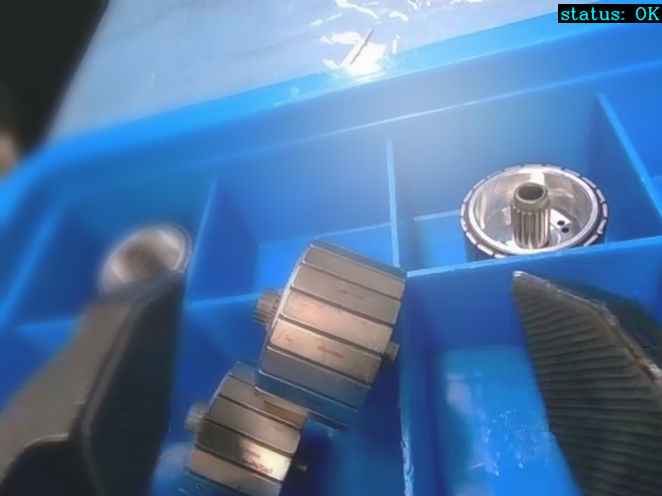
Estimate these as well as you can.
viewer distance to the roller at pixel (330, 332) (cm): 11
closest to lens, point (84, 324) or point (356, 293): point (84, 324)
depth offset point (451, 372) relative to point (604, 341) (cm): 6
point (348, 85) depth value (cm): 14
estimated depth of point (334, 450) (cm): 14
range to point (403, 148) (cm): 15
